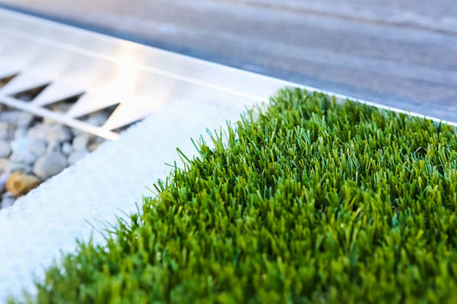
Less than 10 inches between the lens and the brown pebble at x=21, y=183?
No.

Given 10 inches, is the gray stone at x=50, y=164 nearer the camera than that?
No.

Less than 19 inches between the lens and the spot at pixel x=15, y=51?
No.

